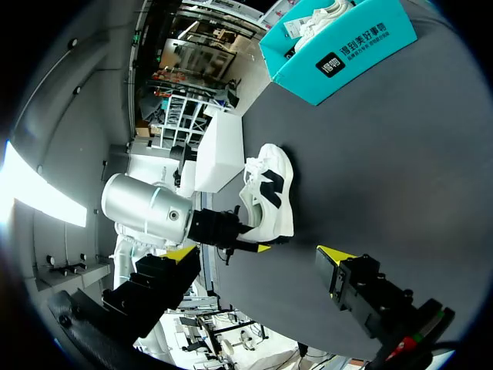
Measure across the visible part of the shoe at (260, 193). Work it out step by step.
Real span ≈ 12.8 cm
Endpoints: (239, 193), (288, 193)
Span in pixels = 288 − 239 = 49 px
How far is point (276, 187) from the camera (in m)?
0.399
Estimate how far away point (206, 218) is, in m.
0.299
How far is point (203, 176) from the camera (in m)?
0.777
